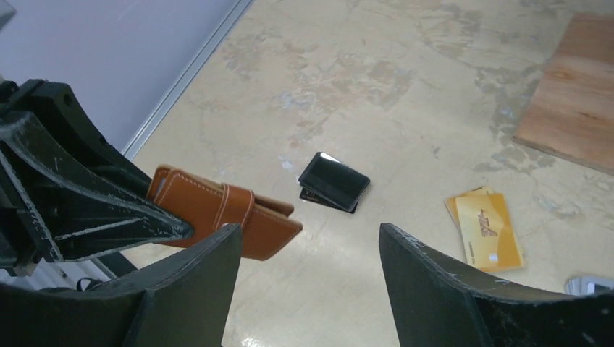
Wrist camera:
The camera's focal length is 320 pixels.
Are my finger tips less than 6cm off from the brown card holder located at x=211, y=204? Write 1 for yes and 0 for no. 0
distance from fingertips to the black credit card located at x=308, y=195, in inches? 12.2in
